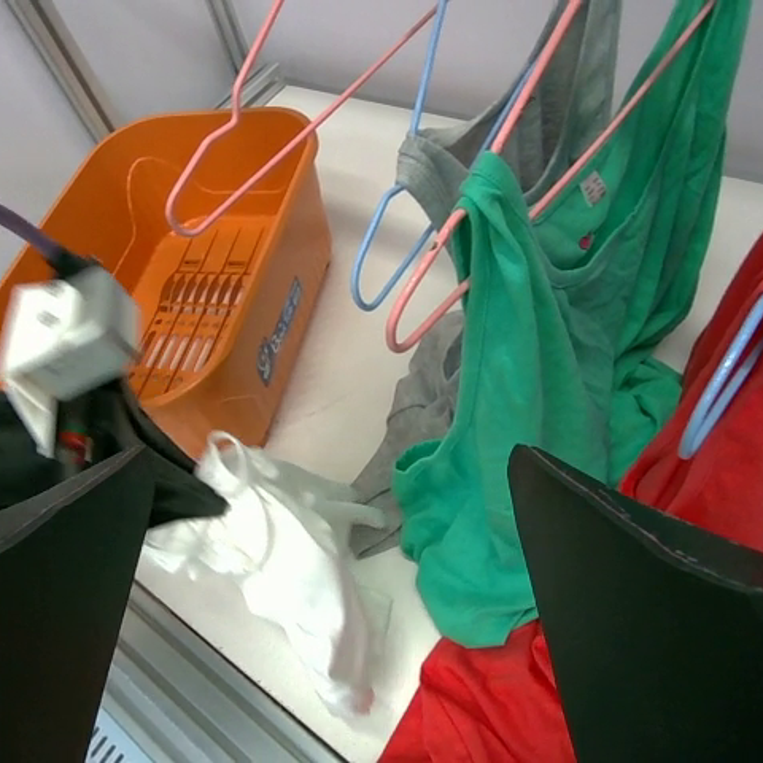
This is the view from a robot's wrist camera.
The forward distance from the fingertips along the approach axis to the orange bin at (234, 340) is 26.2 cm.
Relative to my fingers, the orange bin is on my left.
